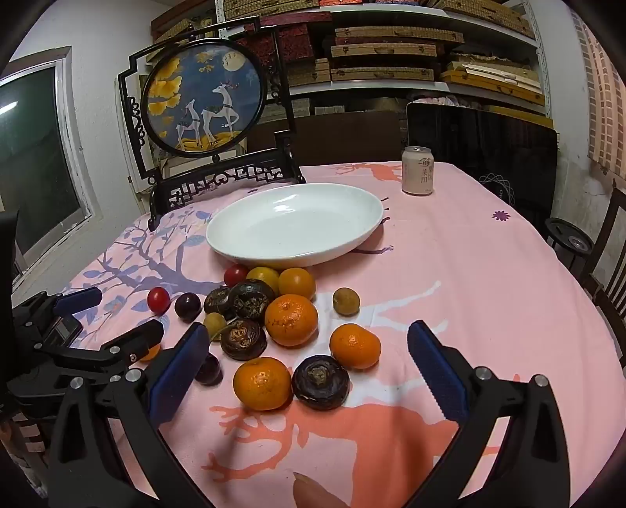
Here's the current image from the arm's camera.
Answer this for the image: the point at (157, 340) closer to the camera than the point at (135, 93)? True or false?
true
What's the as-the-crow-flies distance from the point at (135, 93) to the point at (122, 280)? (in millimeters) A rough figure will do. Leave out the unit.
1443
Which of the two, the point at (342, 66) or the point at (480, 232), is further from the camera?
point at (342, 66)
